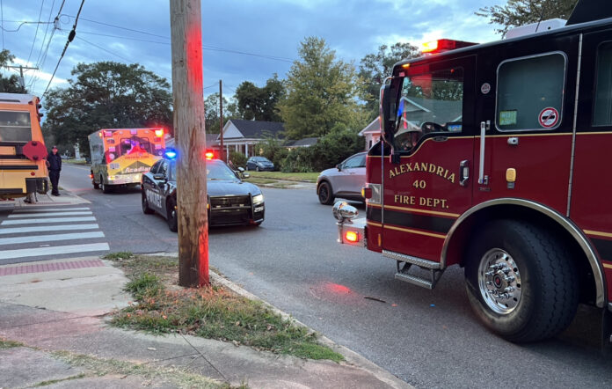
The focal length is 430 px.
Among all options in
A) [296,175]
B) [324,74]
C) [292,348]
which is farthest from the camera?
[324,74]

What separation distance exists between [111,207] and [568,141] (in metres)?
13.4

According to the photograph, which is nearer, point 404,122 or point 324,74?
point 404,122

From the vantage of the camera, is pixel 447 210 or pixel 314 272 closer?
pixel 447 210

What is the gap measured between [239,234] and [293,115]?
3714 centimetres

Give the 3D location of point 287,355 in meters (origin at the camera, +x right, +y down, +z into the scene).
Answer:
(-0.15, 1.24, 3.37)

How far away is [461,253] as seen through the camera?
4395mm

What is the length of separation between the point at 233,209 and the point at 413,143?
5130 millimetres

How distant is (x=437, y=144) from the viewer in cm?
430

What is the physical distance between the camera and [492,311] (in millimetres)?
3955

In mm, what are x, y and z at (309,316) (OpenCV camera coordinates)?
(41, 1264, 4512)

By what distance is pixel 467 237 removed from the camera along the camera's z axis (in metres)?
4.32

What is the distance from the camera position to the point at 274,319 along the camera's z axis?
13.1ft

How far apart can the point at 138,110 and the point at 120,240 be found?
211 ft

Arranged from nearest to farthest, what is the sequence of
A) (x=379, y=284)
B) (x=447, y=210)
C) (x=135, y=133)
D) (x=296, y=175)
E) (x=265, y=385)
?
(x=265, y=385) < (x=447, y=210) < (x=379, y=284) < (x=135, y=133) < (x=296, y=175)

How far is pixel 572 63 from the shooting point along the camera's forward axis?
10.9ft

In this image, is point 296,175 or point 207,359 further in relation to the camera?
point 296,175

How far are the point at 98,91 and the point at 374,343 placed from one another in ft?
235

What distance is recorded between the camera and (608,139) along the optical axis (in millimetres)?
3104

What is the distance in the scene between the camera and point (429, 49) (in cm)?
454

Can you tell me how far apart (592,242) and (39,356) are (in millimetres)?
4160

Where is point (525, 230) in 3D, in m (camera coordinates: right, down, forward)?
(1.84, 0.30, 3.65)

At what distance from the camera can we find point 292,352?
11.2ft
